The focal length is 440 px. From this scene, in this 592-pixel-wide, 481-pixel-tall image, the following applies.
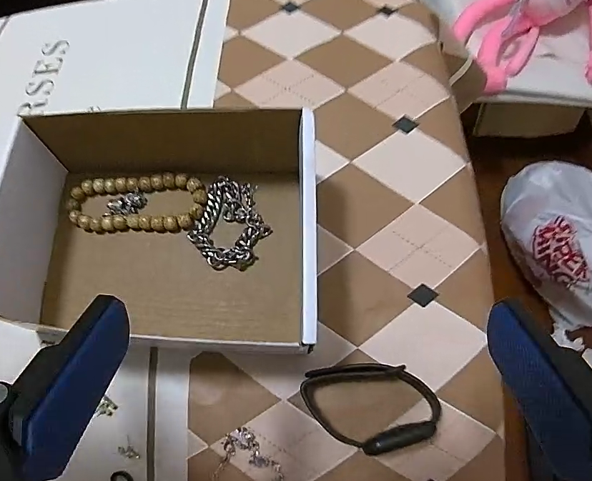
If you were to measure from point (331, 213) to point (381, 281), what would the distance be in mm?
53

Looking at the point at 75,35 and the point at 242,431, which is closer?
the point at 242,431

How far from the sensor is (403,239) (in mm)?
272

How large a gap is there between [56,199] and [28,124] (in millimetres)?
61

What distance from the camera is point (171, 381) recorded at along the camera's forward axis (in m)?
0.246

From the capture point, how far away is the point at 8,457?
0.055m

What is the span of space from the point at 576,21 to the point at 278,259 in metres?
0.737

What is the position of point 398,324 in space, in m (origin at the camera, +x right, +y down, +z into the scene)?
(0.060, 0.051, 0.255)

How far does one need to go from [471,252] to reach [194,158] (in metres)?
0.186

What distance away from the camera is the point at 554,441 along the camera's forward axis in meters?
0.071

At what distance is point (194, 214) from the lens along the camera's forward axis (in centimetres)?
27.1

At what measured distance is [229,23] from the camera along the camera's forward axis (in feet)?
1.095

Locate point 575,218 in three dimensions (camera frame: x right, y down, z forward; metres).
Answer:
(0.421, -0.020, 0.571)

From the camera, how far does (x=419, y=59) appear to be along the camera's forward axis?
31.6 centimetres

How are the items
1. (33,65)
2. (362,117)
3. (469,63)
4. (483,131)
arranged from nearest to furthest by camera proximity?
(362,117) → (33,65) → (469,63) → (483,131)

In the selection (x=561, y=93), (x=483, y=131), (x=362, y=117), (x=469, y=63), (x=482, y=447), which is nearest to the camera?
(x=482, y=447)

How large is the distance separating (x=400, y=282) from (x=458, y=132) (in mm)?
122

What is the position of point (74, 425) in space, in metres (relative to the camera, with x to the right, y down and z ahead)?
(-0.046, 0.040, 0.078)

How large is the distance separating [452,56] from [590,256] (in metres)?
0.362

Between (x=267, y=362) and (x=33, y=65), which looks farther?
(x=33, y=65)

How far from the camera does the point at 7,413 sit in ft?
0.212

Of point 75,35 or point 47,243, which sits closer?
point 47,243

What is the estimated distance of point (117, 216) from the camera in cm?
26.9
